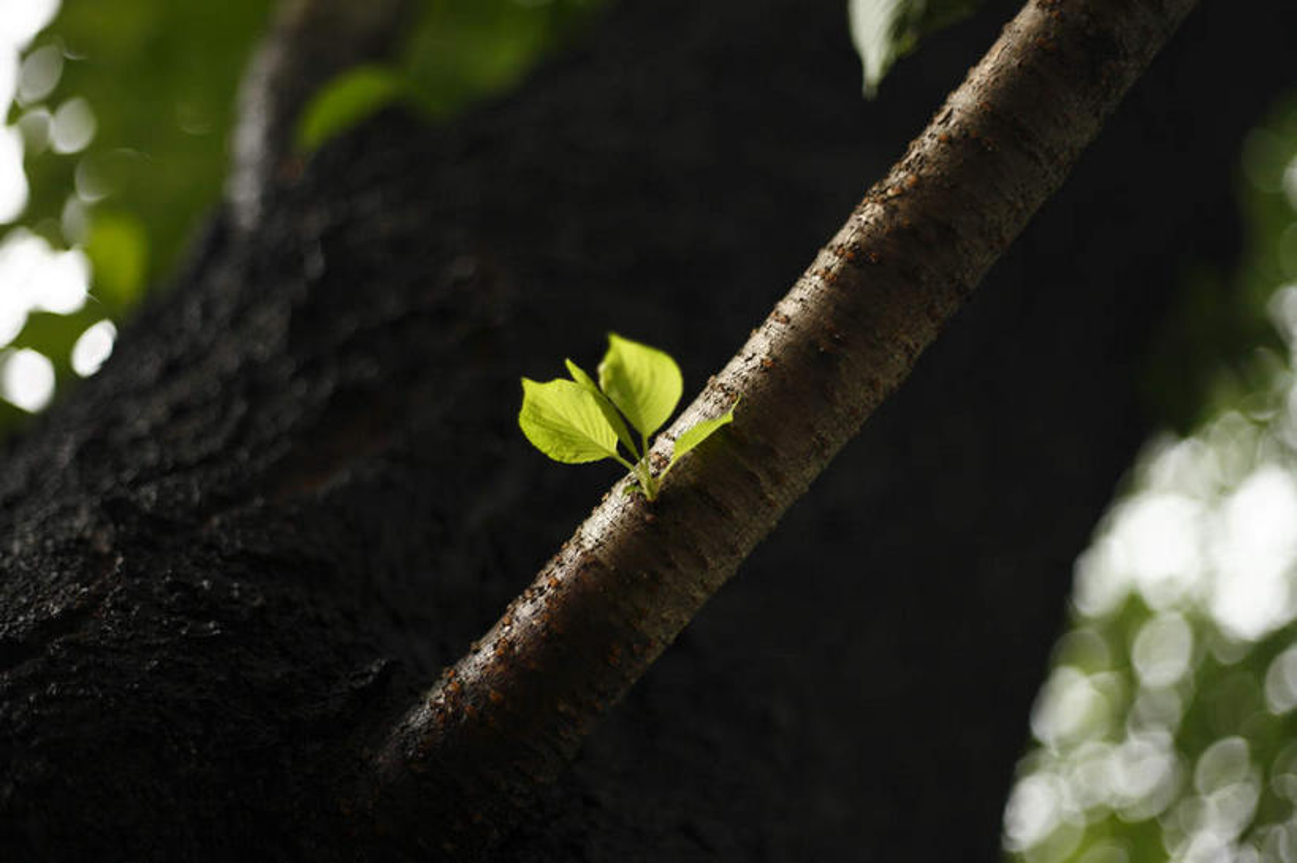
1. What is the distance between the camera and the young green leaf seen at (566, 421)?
36.6 centimeters.
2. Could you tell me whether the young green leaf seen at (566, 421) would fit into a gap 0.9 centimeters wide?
No.
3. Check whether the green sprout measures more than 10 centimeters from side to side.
No.
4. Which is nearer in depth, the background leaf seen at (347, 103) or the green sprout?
The green sprout.
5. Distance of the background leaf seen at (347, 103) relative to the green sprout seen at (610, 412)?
39.8 centimeters.
